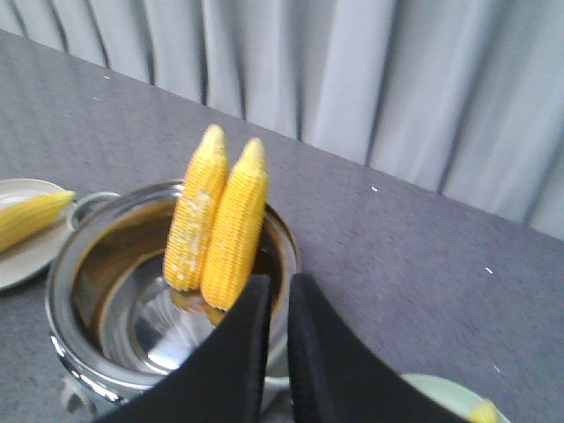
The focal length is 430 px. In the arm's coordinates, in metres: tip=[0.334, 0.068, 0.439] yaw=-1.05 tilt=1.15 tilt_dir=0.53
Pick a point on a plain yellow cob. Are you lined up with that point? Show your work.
Plain yellow cob: pixel (235, 233)
Where the gripper would land, going straight down: (280, 306)
Error right in the image ≈ -0.046 m
Error up in the image ≈ 0.221 m
Image right, in the arm's axes = (cos(yaw), sin(yaw)) = (cos(-1.05), sin(-1.05)) = (0.498, -0.867)
Image up, in the arm's axes = (-sin(yaw), cos(yaw)) = (0.867, 0.498)
Move = error right × image right + error up × image up = -0.046 × (0.498, -0.867) + 0.221 × (0.867, 0.498) = (0.169, 0.150) m
New position = tip + move = (0.334, 0.068) + (0.169, 0.150) = (0.503, 0.218) m
Length of the move = √(0.169² + 0.150²) = 0.226 m
Lined up (within 0.02 m)? 0.226 ≥ 0.02, so no
